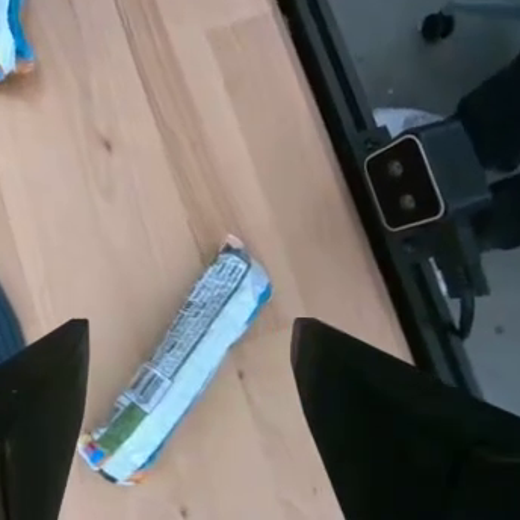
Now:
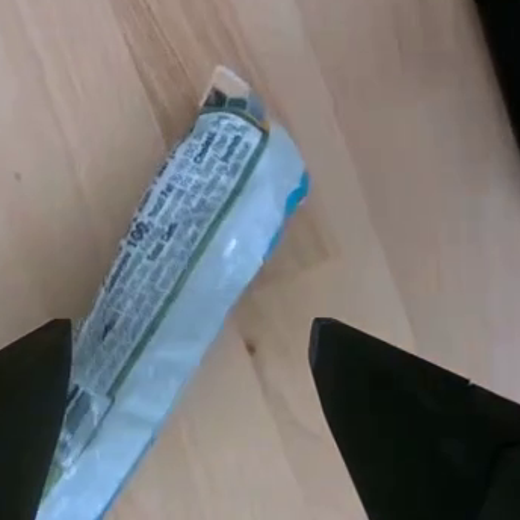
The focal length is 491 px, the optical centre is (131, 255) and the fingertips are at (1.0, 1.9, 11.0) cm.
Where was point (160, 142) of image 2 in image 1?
[200, 264]
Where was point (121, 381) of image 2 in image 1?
[177, 372]
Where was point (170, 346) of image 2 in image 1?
[201, 359]
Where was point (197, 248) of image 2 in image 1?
[215, 313]
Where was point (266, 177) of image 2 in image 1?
[249, 284]
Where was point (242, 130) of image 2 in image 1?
[238, 262]
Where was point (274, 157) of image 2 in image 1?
[253, 276]
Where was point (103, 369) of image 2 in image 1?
[169, 364]
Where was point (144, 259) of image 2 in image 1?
[190, 317]
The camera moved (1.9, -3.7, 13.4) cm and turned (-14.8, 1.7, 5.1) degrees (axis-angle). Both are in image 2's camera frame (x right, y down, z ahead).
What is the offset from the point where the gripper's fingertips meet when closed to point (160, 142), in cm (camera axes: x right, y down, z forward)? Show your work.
Match in image 1: (200, 264)
Lens distortion: small, but the parallax is too slight for a reliable depth
Depth ≈ 13.3 cm
Right of the camera = (x - centre x) · depth / focal length = (160 - 131) · 13.3 / 491 = 0.8 cm
Down from the camera = (y - centre y) · depth / focal length = (142 - 255) · 13.3 / 491 = -3.1 cm
Offset = (right, down, depth) - fingertips = (0.8, -3.1, 13.3) - (1.0, 1.9, 11.0) = (-0.2, -5.0, 2.3) cm
Between the fingers? no
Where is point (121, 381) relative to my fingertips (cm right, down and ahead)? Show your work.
Match in image 1: (177, 372)
Lens distortion: small
With the camera's turn undone = (177, 372) rotated by (14.8, -1.7, -5.1) degrees = (166, 239)
Parallax in y = 239 - 381 = -142 px
Pixels from centre = 239 - 255 = -16 px
Depth = (focal length · move down - pixels from centre · move ahead) / parallax = (491 · (-3.7) - (-16) · 13.4) / (-142) = (-1816.7 - (-214.4)) / (-142) = -1602.3 / (-142) = 11.3 cm
Right of the camera = (x - centre x) · depth / focal length = (121 - 131) · 11.3 / 491 = -0.2 cm
Down from the camera = (y - centre y) · depth / focal length = (381 - 255) · 11.3 / 491 = 2.9 cm
Offset = (right, down, depth) - fingertips = (-0.2, 2.9, 11.3) - (1.0, 1.9, 11.0) = (-1.2, 1.0, 0.3) cm
Between the fingers? maybe
